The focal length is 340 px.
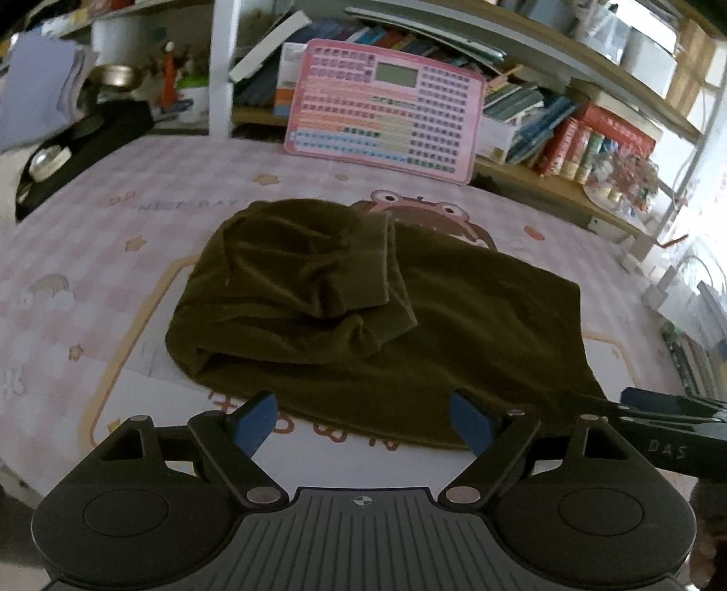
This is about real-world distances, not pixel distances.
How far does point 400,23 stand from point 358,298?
497 millimetres

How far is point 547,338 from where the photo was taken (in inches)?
11.49

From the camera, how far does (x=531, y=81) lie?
475 millimetres

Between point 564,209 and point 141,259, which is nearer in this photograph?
point 141,259

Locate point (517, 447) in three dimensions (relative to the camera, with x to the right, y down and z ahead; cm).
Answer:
(3.9, 3.4, 7.6)

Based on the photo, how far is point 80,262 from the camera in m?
0.264

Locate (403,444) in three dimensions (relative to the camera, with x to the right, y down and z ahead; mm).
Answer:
(26, 87, 213)

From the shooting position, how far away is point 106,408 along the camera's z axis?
180 mm

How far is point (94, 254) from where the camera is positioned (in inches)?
10.84

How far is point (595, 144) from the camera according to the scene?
0.560 meters

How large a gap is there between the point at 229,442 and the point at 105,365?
0.666 ft

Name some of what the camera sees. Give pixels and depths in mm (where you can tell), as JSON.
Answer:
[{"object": "bookshelf", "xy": [568, 136], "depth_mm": 516}, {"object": "dark olive garment", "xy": [363, 309], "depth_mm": 239}, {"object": "black side table", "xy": [82, 150]}, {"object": "pink checked tablecloth", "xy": [91, 254], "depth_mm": 274}, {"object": "pink toy keyboard board", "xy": [386, 118], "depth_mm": 489}]

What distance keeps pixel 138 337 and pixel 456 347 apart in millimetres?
253

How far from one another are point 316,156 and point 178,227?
27.0 centimetres

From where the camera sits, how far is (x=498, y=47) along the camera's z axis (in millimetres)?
504

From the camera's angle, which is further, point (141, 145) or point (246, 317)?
point (141, 145)

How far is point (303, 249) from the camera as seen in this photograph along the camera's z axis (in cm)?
25.0

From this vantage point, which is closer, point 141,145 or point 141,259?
point 141,259
